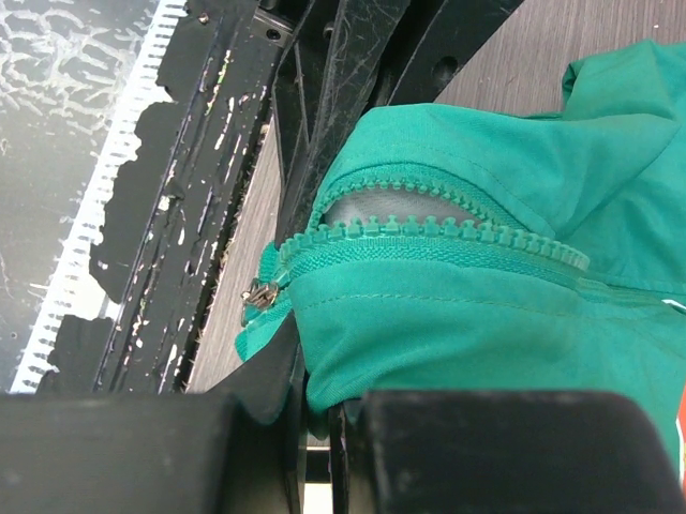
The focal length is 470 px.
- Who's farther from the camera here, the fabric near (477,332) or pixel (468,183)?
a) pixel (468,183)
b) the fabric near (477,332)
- a
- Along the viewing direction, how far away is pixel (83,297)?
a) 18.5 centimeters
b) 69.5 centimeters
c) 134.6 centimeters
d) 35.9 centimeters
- d
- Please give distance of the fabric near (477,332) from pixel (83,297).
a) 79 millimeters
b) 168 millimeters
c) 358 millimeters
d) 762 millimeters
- c
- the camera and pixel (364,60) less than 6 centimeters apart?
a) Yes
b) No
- b
